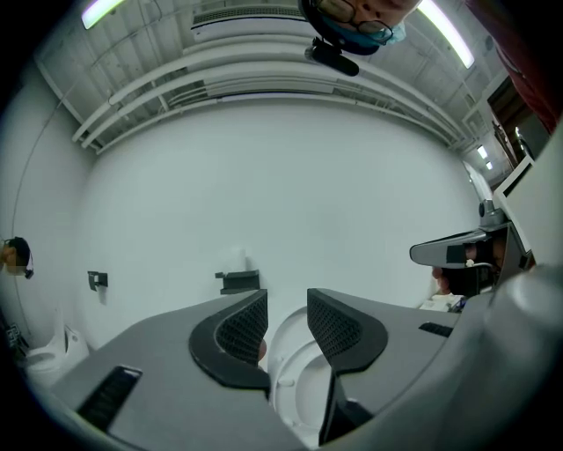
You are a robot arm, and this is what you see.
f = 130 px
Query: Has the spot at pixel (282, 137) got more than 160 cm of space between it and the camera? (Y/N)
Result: N
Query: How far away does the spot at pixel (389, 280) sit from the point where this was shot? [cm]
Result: 59.9 cm
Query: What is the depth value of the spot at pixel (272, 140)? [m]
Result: 0.821 m
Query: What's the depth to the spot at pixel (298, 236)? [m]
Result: 0.636 m
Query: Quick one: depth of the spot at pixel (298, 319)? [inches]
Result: 14.8 in
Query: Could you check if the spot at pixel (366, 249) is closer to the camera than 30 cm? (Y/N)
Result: N
